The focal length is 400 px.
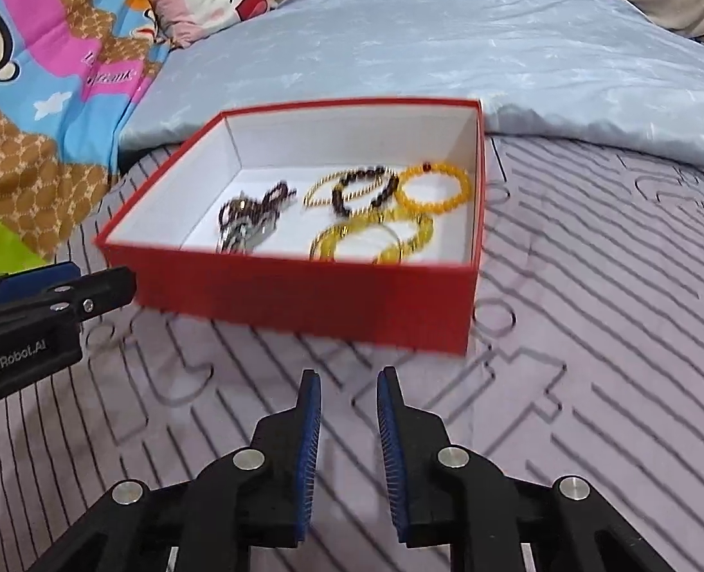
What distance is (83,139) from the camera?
423 millimetres

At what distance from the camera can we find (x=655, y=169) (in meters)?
0.293

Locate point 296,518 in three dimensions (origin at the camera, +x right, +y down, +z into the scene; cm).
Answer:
(-1.0, 4.3, 6.5)

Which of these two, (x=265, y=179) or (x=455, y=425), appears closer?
(x=455, y=425)

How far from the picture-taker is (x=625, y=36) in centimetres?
54.6

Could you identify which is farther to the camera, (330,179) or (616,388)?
(330,179)

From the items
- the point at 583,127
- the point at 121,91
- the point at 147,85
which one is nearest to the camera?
the point at 583,127

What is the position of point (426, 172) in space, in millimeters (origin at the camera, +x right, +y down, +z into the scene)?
(62, -94, 318)

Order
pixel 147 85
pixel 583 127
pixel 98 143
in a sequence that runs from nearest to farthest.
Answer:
pixel 583 127, pixel 98 143, pixel 147 85

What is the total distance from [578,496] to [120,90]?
66.2 cm

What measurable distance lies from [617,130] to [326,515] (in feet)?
1.298

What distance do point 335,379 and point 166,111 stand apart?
0.429 metres

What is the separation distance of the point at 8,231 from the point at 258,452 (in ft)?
1.561

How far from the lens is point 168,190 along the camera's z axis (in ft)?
0.919

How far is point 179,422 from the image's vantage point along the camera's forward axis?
0.199 meters

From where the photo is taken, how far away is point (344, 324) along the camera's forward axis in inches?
8.13

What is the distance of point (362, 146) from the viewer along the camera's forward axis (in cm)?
32.3

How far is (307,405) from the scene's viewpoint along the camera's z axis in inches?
3.98

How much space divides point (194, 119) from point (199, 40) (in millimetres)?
552

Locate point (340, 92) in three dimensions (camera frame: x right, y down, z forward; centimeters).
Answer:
(-1.2, -20.2, 38.2)

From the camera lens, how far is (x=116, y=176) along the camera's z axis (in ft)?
1.427

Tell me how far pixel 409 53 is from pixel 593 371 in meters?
0.444

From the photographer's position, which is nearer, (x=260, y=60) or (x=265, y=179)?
(x=265, y=179)
